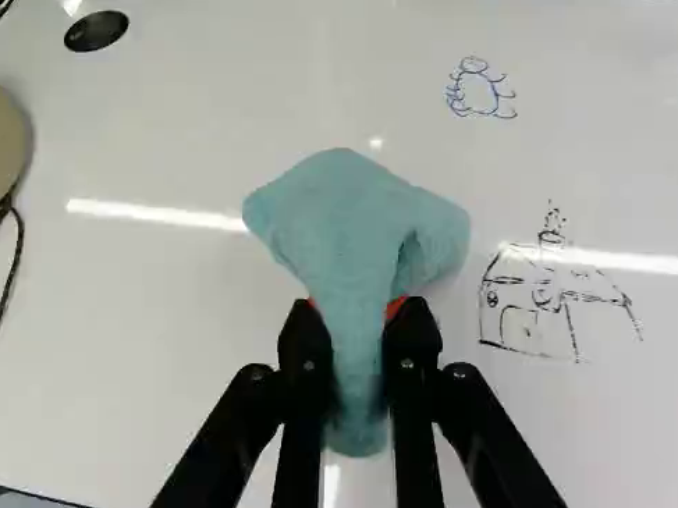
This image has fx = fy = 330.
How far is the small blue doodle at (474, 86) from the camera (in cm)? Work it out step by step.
Physical size ≈ 7.1 cm
Edges: (446, 86), (510, 88)
Apparent size = √((510 - 446)² + (88 - 86)²) = 64 px
Distance = focal length × physical size / apparent size = 330 × 7.1 / 64 = 36.6 cm
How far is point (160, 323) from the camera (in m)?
0.275
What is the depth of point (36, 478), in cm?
23.0
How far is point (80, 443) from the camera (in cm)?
23.9
